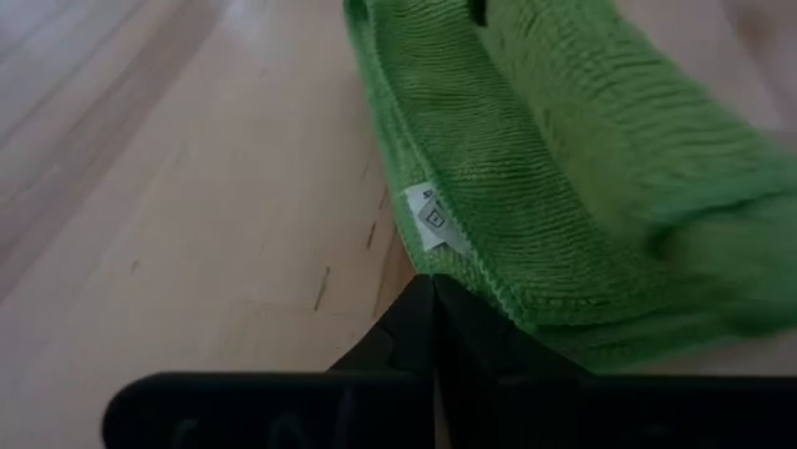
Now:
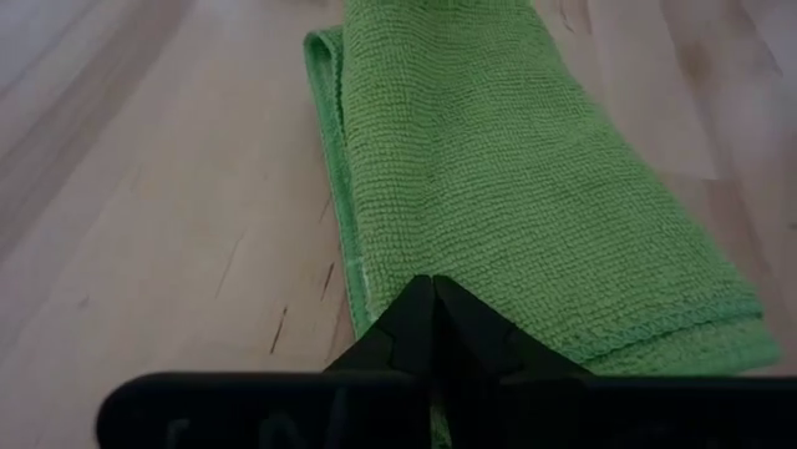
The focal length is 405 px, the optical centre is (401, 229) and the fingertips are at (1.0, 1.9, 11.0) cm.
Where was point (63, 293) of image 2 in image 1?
[113, 262]
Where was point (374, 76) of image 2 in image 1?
[412, 24]
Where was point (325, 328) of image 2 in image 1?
[370, 285]
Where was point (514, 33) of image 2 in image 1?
out of view
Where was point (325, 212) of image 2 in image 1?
[369, 166]
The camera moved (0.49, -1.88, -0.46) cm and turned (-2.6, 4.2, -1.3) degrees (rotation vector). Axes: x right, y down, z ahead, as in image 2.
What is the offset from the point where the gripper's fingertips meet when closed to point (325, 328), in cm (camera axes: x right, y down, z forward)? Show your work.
Same point in image 1: (370, 285)
Lens distortion: small
With the camera's turn undone = (370, 285) rotated by (2.6, -4.2, 1.3) degrees = (339, 266)
Shift in y = 266 − 328 = -62 px
Pixels from centre = 266 − 229 = 37 px
Depth = (focal length × move down − pixels from centre × move ahead) / shift = (405 × (-1.88) − 37 × (-0.46)) / (-62) = (-761.4 − (-17.02)) / (-62) = -744.38 / (-62) = 12.0 cm
Right of the camera = (x − centre x) × depth / focal length = (325 − 401) × 12.0 / 405 = -2.3 cm
Down from the camera = (y − centre y) × depth / focal length = (328 − 229) × 12.0 / 405 = 2.9 cm
Offset = (right, down, depth) − fingertips = (-2.3, 2.9, 12.0) − (1.0, 1.9, 11.0) = (-3.3, 1.0, 1.0) cm
If I closed now, would that point be between the fingertips? maybe
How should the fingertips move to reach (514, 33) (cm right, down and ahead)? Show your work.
Same point in image 1: out of view, so can't triangulate
Depth by eye ≈ 15.7 cm
Right of the camera = (x − centre x) × depth / focal length = (514 − 401) × 15.7 / 405 = 4.4 cm
Down from the camera = (y − centre y) × depth / focal length = (33 − 229) × 15.7 / 405 = -7.6 cm
Offset = (right, down, depth) − fingertips = (4.4, -7.6, 15.7) − (1.0, 1.9, 11.0) = (3.4, -9.5, 4.7) cm
If I closed now, would that point be between the fingertips? no
